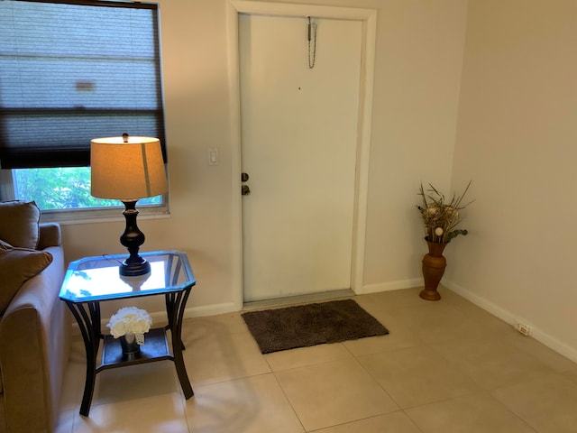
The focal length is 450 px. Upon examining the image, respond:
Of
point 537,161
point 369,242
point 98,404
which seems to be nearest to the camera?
point 98,404

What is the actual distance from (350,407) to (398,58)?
2.35 m

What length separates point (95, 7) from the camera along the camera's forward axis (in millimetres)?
2555

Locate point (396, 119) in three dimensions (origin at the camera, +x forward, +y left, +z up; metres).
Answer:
(3.31, -0.80, 0.72)

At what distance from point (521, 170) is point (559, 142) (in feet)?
1.02

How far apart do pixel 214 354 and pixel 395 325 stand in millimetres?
1239

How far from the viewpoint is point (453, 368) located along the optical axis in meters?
2.56

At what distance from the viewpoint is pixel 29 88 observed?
8.32 feet

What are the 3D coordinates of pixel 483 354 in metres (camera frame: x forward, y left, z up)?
(2.72, -1.19, -0.84)

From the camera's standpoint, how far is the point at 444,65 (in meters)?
3.32

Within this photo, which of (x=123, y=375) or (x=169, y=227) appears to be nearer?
(x=123, y=375)

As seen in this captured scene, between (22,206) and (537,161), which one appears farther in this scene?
(537,161)

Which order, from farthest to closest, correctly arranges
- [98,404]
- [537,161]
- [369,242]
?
[369,242], [537,161], [98,404]

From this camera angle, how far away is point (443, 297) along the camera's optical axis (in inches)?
138

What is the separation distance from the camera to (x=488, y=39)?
313 cm

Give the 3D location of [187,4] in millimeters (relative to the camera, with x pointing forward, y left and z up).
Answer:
(2660, 604, 1259)

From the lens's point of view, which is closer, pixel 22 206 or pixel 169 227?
pixel 22 206

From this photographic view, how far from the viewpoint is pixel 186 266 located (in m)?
2.44

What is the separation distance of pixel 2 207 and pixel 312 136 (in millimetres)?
1947

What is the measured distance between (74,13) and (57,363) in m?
1.89

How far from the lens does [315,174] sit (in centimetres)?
327

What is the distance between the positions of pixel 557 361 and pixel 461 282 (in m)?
0.99

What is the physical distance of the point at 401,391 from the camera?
7.72ft
